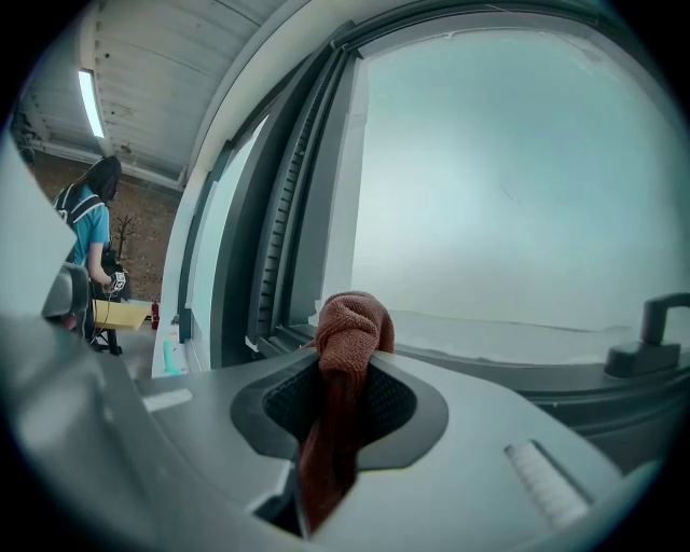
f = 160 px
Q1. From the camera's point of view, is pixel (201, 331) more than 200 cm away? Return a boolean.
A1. False

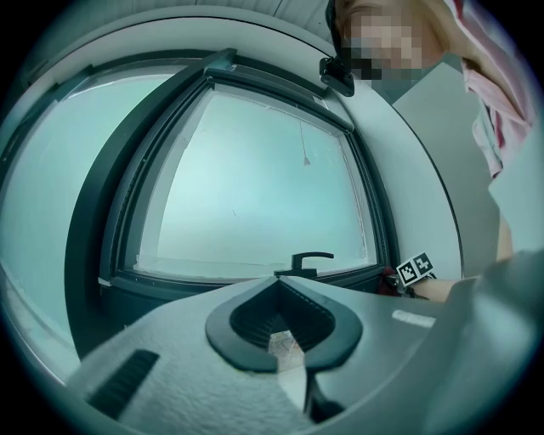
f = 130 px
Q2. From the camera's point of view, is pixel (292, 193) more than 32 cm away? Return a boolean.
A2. True

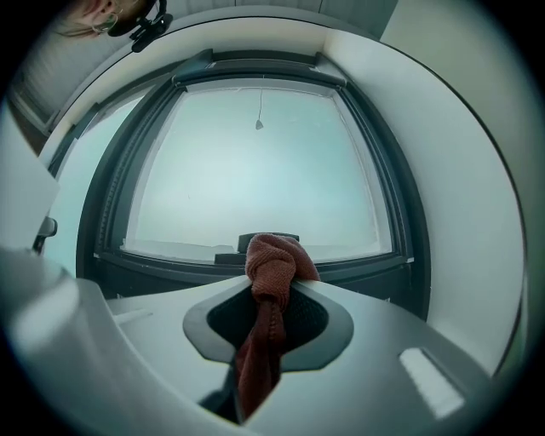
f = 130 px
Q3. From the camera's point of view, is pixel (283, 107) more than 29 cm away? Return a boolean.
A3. True

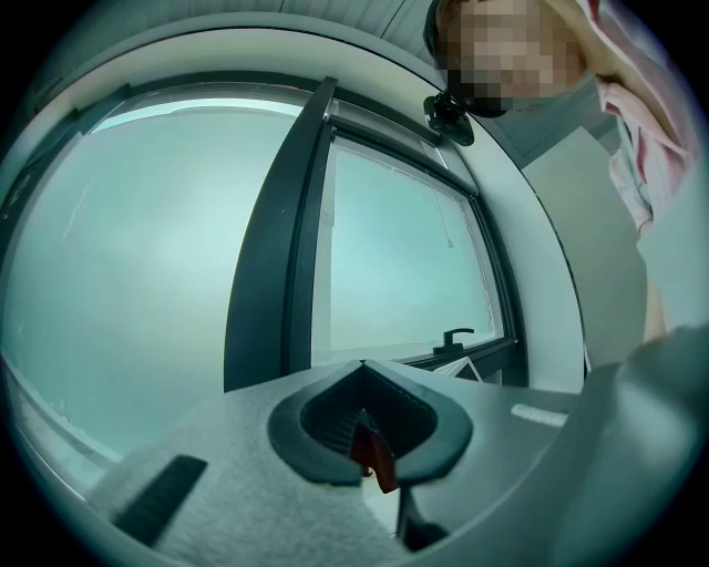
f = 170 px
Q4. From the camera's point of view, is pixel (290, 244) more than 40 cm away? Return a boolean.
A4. False

